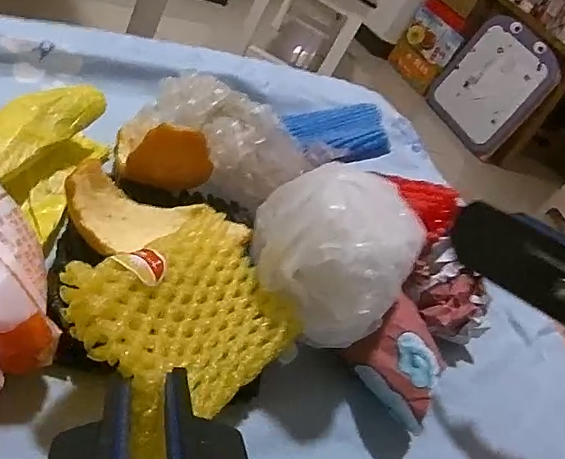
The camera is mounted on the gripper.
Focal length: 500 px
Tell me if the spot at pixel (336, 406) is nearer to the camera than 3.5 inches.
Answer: Nope.
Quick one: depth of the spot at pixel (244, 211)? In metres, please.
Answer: 0.221 metres.
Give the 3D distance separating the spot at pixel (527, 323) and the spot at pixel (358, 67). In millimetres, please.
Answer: 2226 millimetres.
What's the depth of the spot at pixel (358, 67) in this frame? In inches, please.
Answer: 93.0 inches.
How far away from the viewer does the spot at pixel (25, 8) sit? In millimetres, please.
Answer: 1263 millimetres.
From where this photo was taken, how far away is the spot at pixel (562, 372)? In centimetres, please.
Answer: 30.2 centimetres.
